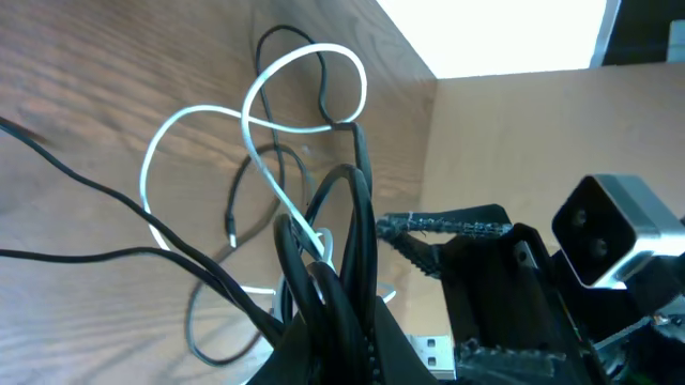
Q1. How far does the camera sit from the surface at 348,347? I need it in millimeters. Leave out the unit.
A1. 71

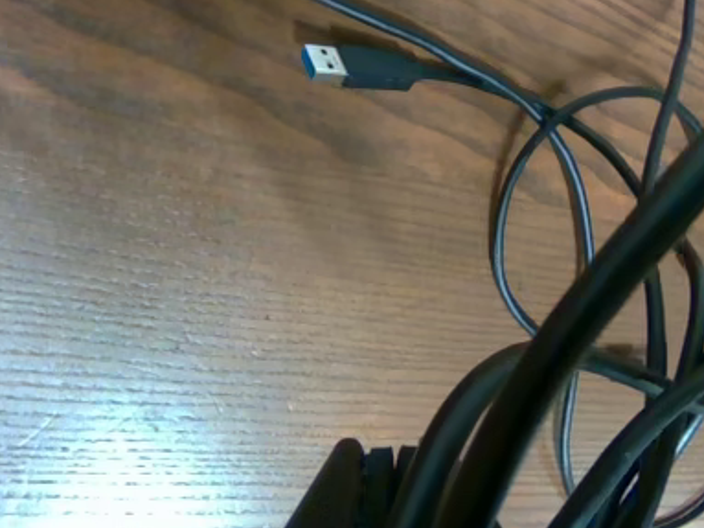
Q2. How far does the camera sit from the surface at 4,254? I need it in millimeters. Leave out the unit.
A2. 182

